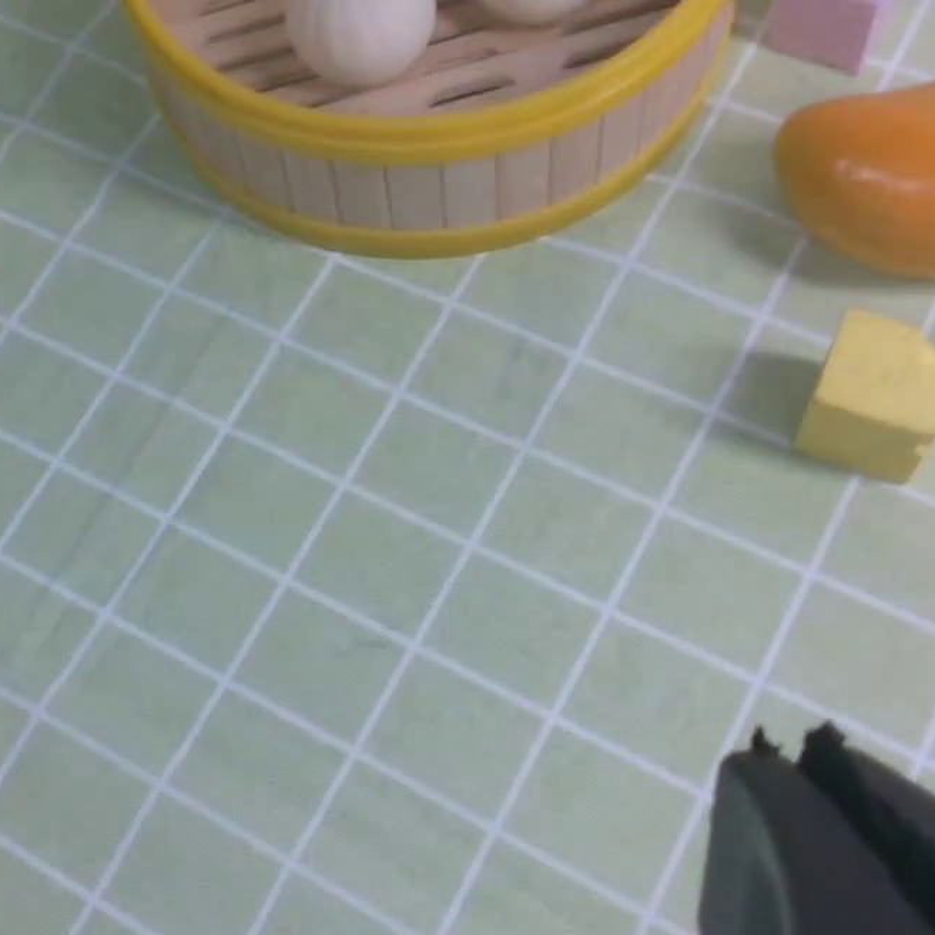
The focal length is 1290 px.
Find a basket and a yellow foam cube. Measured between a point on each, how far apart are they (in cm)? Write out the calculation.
Basket: at (448, 161), depth ≈ 42.2 cm
Yellow foam cube: at (872, 422), depth ≈ 39.0 cm
Offset in the image plane ≈ 15.2 cm
Depth offset = 42.2 − 39.0 = 3.2 cm
Straight-line distance = √(offset in the image plane² + depth offset²) = √(15.2² + 3.2²) = 15.5 cm
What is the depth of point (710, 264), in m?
0.46
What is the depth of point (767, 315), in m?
0.44
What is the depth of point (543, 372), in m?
0.45
